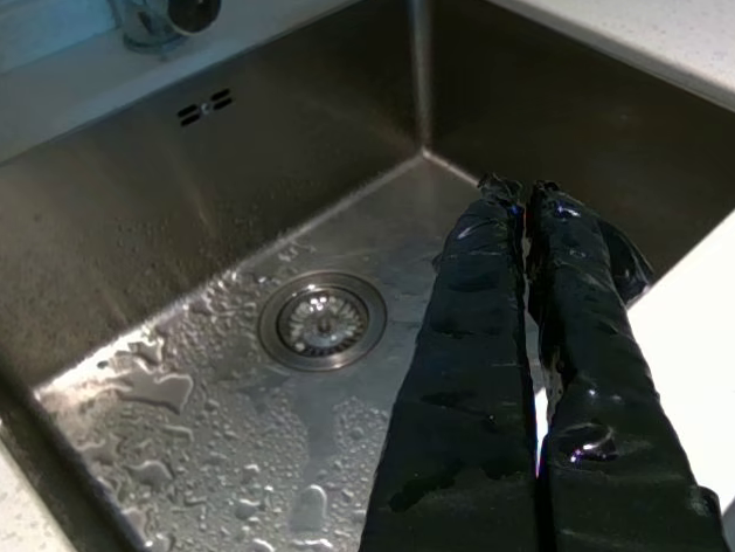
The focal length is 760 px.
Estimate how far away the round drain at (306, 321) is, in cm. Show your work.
Physical size: about 11.1 cm
Edges: (259, 321), (385, 321)
Size in pixels = 385 - 259 = 126 px
Distance = focal length * physical size / size in pixels = 760 * 11.1 / 126 = 67.0 cm
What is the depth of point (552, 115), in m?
0.674
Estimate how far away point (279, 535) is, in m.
0.544
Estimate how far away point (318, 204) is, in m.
0.752
